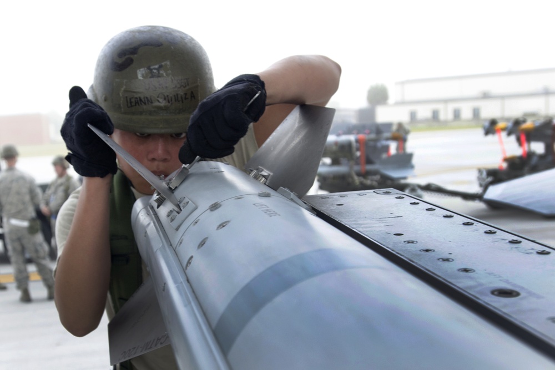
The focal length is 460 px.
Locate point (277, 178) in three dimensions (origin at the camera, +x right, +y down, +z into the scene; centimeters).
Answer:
(0, -2, 131)

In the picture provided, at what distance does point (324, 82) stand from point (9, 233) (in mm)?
5080

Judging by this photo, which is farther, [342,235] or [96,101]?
[96,101]

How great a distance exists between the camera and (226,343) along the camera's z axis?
1.92 ft

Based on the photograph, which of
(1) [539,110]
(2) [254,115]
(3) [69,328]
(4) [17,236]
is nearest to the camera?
(2) [254,115]

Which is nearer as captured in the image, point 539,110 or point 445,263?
point 445,263

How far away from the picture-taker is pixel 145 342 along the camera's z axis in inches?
45.3

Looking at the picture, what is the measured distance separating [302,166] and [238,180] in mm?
369

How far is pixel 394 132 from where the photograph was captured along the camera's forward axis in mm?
9766

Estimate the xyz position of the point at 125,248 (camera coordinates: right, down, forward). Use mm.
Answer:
(-479, 201, 1451)

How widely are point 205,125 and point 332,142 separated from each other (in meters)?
7.61

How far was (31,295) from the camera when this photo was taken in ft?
18.0

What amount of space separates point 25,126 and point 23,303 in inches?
593

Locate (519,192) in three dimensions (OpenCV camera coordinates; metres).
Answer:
(1.45, 0.04, 2.74)

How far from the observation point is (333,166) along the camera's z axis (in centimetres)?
884

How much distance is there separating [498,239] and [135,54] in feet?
3.66

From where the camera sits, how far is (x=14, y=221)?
17.4 feet

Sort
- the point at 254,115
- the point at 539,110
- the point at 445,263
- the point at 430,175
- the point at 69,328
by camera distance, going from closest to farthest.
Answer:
the point at 445,263 → the point at 254,115 → the point at 69,328 → the point at 430,175 → the point at 539,110

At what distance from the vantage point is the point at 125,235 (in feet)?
4.83

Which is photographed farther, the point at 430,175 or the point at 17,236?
the point at 430,175

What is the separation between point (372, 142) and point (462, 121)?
24.2 m

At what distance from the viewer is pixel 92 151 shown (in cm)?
120

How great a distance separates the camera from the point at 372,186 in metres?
8.54
